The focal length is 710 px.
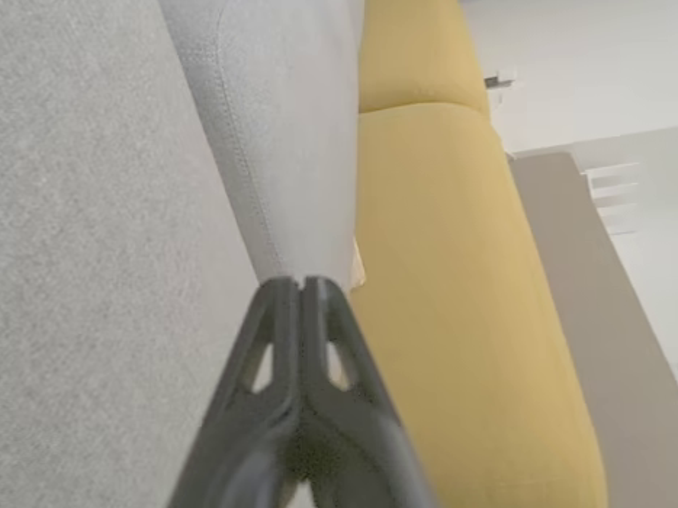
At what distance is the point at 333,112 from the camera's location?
3.318ft

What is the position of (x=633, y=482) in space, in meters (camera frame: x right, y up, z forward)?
(0.478, -0.372, 1.185)

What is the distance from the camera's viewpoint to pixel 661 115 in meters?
2.101

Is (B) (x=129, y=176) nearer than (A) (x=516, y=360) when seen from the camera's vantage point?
Yes

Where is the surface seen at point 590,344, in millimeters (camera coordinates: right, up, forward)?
(499, -180, 1448)

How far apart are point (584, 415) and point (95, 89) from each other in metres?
0.894

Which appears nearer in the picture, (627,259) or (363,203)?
(363,203)

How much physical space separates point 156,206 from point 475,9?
10.300ft

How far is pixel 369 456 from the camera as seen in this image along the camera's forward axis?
72mm

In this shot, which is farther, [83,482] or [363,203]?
[363,203]

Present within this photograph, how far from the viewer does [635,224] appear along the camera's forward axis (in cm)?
216.6

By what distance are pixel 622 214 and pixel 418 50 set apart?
779 mm

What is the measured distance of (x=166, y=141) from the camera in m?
0.350

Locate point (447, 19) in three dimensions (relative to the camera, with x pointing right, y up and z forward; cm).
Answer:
(34.4, 74.7, 225.6)

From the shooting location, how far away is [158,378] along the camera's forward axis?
29.7 centimetres

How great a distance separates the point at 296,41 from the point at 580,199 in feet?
4.027

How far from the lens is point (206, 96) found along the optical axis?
63.4cm

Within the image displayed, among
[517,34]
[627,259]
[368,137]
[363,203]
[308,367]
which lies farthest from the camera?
[517,34]

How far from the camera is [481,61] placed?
271.5 centimetres

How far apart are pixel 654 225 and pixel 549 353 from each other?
1250mm

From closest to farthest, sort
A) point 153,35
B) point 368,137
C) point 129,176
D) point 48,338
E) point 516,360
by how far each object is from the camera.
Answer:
point 48,338
point 129,176
point 153,35
point 516,360
point 368,137

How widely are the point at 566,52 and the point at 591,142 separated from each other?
68.6 centimetres

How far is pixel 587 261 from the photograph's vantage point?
1659 millimetres
